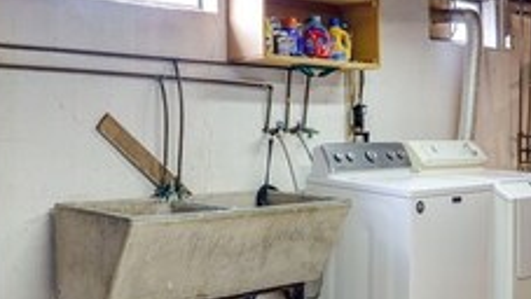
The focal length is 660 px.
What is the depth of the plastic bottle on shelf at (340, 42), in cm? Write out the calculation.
Edge pixels: (338, 16), (343, 63)
Actual size ≈ 26.3 cm
Size in pixels = √((343 − 338)² + (63 − 16)²) = 47 px
Distance from the camera = focal length × actual size ÷ size in pixels = 660 × 26.3 ÷ 47 = 369.3 cm
